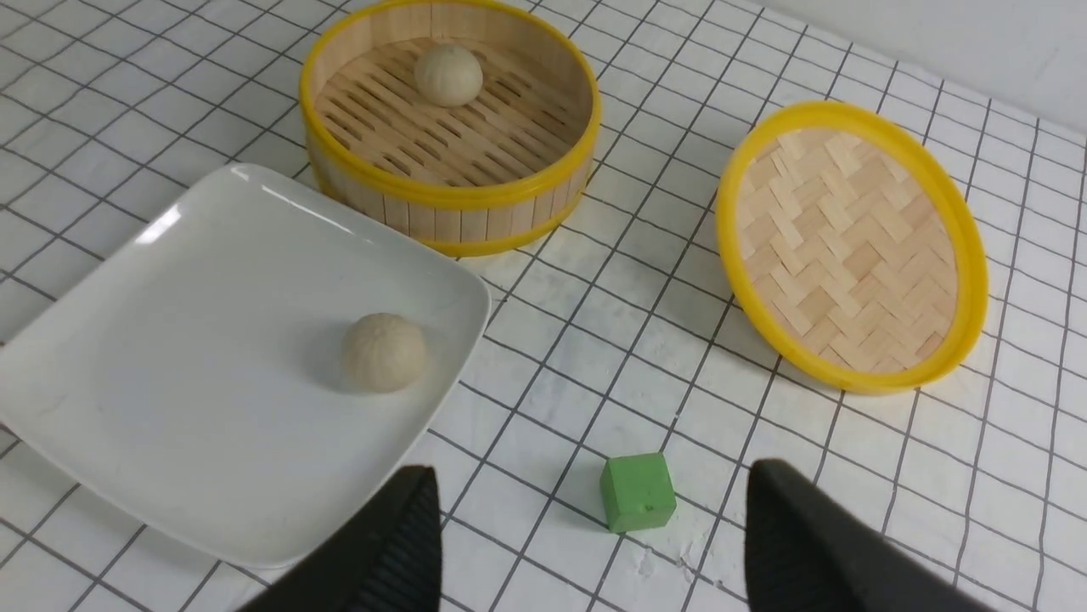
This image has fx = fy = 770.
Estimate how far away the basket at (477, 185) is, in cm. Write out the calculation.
Actual size: about 20.9 cm
Opposite edges: (305, 128), (599, 128)
Size in pixels = 599 - 305 = 294 px
Distance from the camera = focal length * actual size / size in pixels = 770 * 20.9 / 294 = 54.7 cm
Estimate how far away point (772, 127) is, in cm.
57.2
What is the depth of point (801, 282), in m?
0.563
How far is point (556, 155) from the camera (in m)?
0.605
